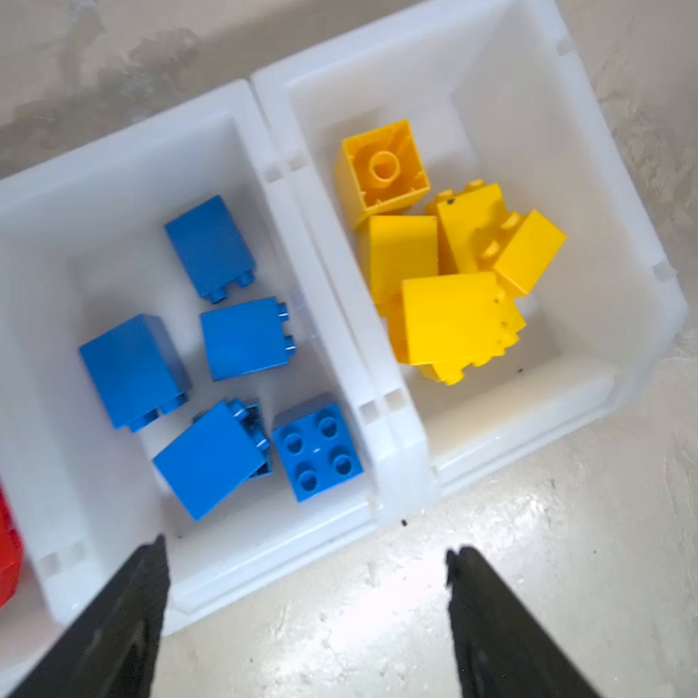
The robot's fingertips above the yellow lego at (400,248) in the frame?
no
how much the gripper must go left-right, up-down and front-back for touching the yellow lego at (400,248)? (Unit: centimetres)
4.3 centimetres to the right, 1.5 centimetres up, 14.2 centimetres forward
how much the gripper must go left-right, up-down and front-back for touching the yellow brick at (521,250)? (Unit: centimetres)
9.5 centimetres to the right, 1.7 centimetres up, 13.2 centimetres forward
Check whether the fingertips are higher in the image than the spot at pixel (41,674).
yes
